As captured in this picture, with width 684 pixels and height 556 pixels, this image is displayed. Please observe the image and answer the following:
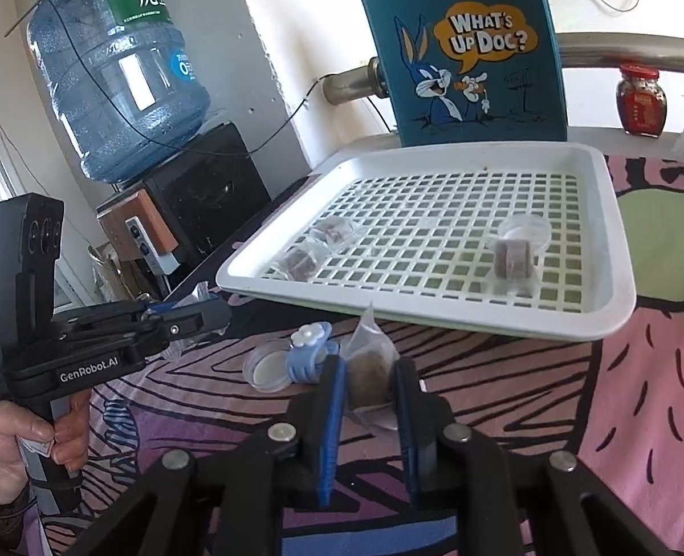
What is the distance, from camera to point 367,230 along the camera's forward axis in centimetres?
32.4

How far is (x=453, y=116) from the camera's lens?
17.81 inches

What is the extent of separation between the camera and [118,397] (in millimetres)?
273

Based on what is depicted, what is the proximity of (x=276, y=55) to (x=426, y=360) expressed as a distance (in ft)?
1.807

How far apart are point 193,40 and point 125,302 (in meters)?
0.570

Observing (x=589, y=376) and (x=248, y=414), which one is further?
(x=248, y=414)

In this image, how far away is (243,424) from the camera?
0.209 m

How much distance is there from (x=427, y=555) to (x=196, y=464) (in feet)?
0.371

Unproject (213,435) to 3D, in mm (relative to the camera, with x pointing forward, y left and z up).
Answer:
(208, 88, -105)

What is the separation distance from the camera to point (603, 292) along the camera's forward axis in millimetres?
156

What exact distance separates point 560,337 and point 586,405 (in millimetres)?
42

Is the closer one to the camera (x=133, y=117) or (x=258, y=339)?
(x=258, y=339)

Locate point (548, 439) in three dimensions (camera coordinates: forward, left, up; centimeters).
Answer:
(13.3, -9.7, -7.9)

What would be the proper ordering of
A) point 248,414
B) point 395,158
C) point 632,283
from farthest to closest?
point 395,158 > point 248,414 > point 632,283

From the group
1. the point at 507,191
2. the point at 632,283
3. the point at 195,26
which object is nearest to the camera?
the point at 632,283

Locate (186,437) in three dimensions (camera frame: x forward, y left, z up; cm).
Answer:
(21.3, 11.3, -11.3)

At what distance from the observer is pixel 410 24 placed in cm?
39.4

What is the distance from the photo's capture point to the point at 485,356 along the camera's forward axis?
188 mm

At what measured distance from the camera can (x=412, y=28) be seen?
1.303 ft

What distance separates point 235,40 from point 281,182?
0.295 meters

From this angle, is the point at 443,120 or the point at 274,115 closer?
the point at 443,120

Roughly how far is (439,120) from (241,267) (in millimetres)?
358

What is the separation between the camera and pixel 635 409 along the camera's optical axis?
12.0cm
